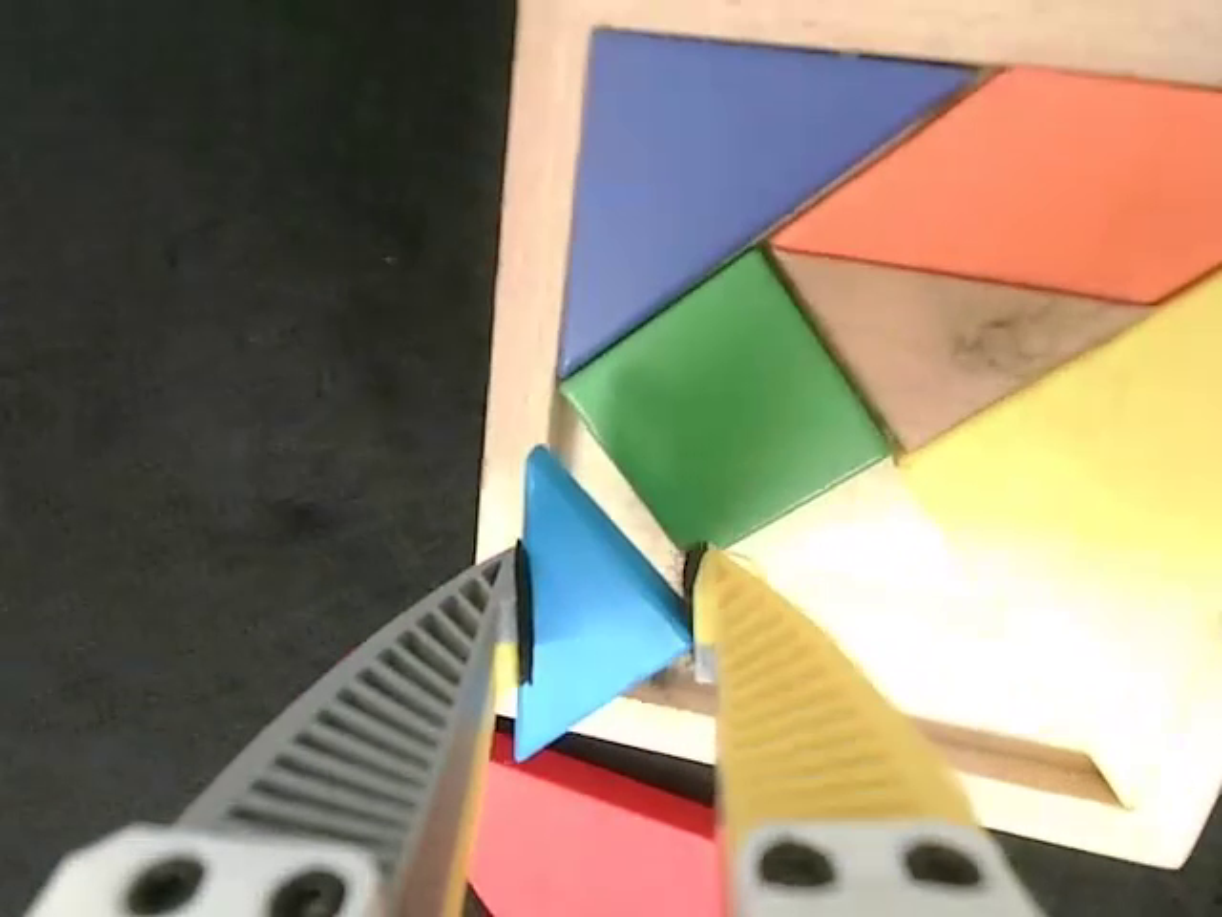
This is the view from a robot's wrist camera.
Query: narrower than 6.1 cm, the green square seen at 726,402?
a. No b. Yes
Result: b. Yes
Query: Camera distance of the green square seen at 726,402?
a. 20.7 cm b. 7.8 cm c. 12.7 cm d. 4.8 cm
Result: c. 12.7 cm
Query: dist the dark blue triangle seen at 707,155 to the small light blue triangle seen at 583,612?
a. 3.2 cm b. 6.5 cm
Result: b. 6.5 cm
